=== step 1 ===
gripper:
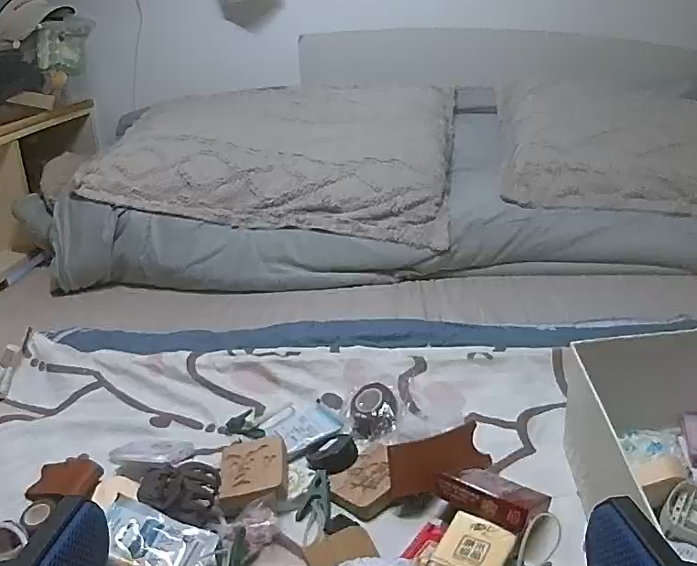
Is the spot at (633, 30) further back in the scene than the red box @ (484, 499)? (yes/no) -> yes
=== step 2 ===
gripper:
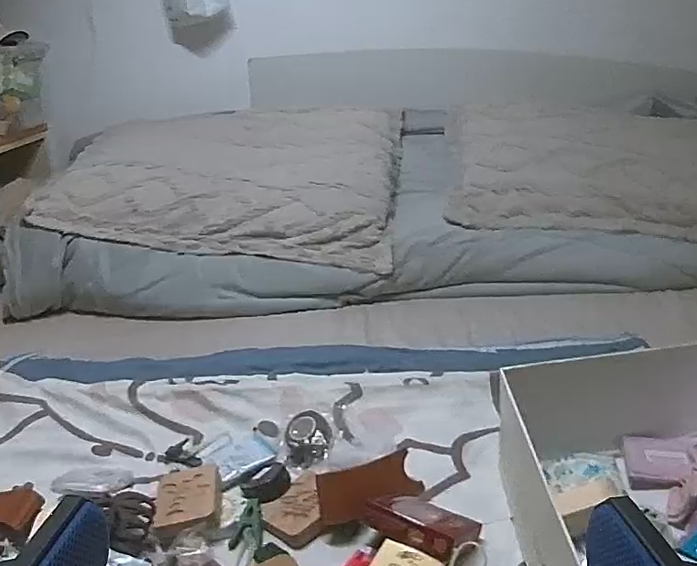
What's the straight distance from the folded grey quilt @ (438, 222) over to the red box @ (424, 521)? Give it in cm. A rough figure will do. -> 65
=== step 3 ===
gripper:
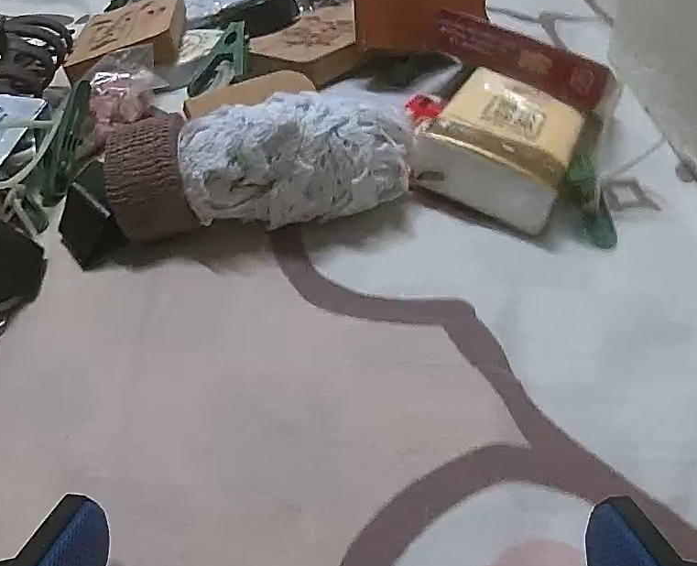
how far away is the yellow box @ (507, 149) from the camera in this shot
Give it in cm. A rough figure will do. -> 19
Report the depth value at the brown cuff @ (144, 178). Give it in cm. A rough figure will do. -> 17
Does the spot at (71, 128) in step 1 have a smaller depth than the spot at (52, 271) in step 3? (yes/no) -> no
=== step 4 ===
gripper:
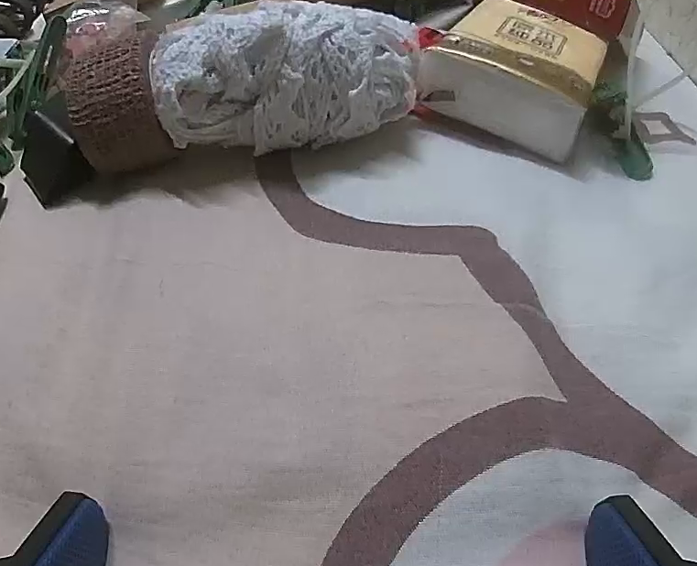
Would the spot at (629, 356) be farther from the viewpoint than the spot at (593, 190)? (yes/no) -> no
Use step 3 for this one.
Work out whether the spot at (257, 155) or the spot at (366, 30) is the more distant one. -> spot at (366, 30)
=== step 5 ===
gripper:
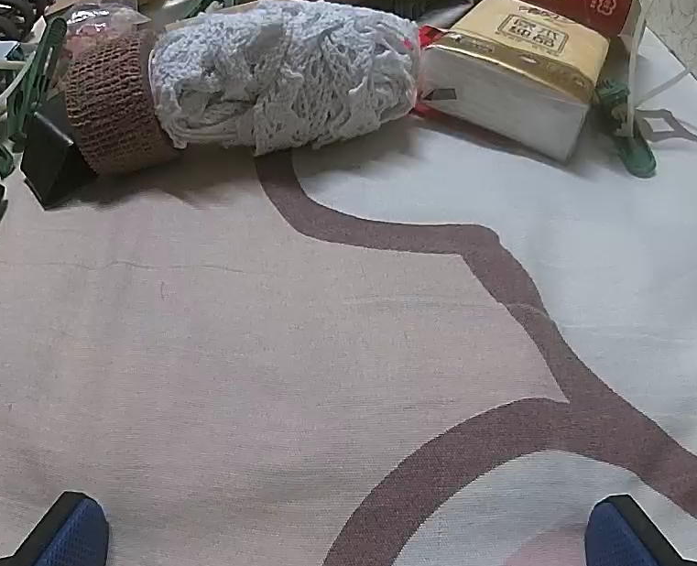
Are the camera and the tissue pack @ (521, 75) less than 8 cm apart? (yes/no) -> no
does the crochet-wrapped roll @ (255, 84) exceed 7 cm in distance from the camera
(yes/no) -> yes
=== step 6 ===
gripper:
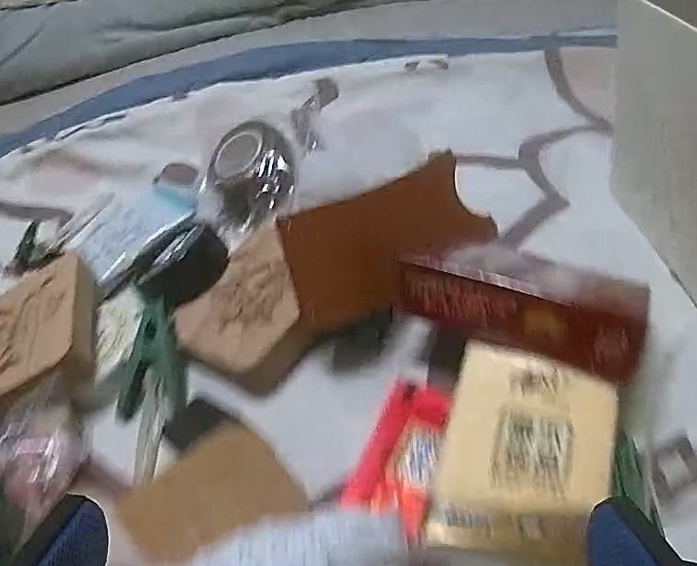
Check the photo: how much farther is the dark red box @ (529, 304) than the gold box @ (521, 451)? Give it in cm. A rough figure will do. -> 2
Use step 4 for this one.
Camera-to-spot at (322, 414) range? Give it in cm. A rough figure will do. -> 11
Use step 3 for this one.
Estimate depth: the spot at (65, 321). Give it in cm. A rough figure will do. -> 17
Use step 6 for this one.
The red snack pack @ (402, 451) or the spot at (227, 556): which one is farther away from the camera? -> red snack pack @ (402, 451)
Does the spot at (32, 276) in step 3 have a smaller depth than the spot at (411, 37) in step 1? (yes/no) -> yes
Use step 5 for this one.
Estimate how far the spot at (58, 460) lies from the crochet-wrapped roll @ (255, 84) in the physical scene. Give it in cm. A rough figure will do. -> 11
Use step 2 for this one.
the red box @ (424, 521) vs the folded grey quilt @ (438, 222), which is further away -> folded grey quilt
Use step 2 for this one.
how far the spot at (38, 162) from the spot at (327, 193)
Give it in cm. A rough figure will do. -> 87
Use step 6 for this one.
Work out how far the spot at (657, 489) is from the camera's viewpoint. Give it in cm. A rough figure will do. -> 16
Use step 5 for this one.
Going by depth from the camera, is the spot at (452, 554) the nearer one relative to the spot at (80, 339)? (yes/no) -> yes
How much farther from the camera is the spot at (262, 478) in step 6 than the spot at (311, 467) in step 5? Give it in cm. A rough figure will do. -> 7
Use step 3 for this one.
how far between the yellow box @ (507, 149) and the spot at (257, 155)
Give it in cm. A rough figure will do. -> 9
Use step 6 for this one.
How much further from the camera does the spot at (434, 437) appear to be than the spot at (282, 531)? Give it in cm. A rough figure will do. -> 5
